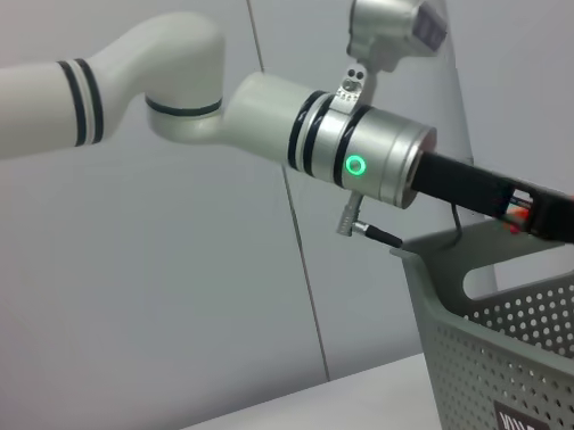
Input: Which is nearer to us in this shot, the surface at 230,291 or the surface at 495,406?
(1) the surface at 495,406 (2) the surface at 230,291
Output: (1) the surface at 495,406
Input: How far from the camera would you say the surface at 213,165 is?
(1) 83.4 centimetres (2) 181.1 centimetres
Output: (1) 83.4 centimetres
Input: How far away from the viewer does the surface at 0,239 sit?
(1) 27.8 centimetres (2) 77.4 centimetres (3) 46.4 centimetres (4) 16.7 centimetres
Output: (2) 77.4 centimetres
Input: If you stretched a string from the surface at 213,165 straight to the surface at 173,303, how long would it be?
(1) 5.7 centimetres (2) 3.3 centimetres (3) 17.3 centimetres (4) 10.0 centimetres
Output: (3) 17.3 centimetres
